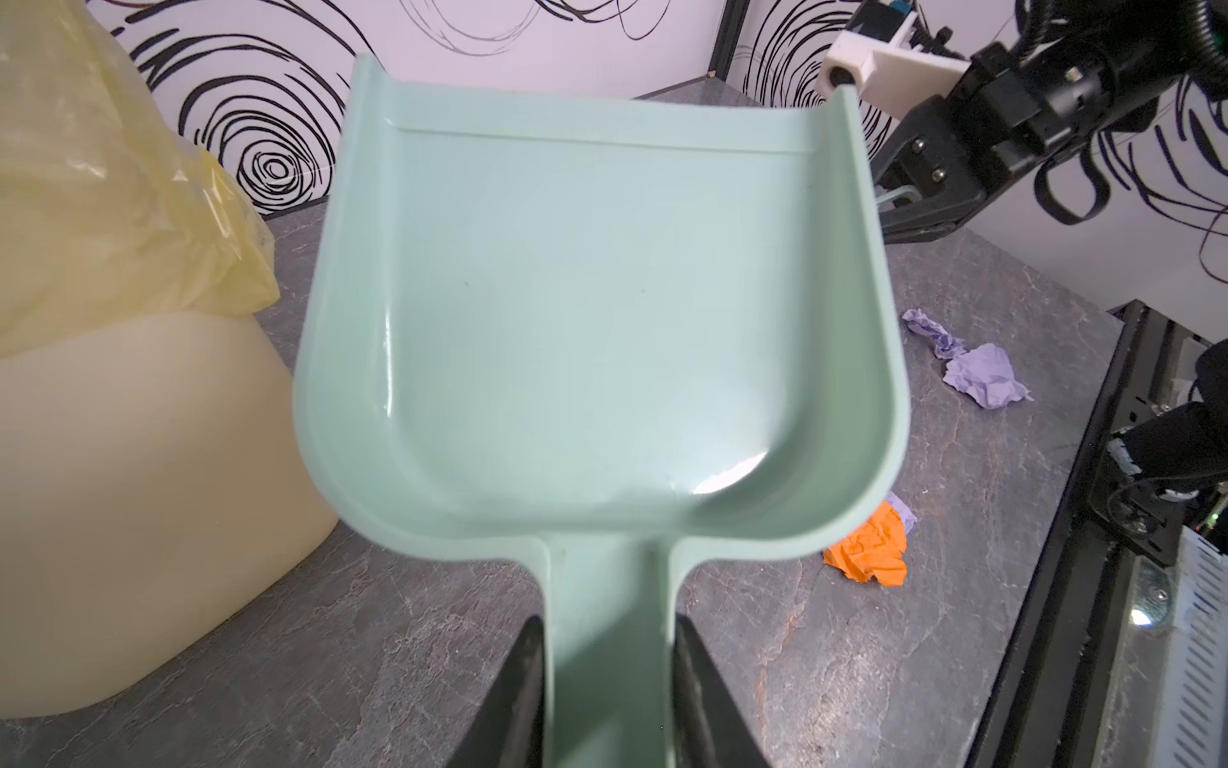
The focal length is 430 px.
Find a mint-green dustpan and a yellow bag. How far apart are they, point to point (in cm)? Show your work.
Mint-green dustpan: at (603, 393), depth ≈ 12.3 cm
Yellow bag: at (134, 233), depth ≈ 12.5 cm
Difference across the image ≈ 14.4 cm
Depth difference = 12.5 − 12.3 = 0.2 cm
Distance = √(difference across the image² + depth difference²) = √(14.4² + 0.2²) = 14.4 cm
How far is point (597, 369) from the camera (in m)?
0.12
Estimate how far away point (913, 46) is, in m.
0.28
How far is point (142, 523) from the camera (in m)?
0.17
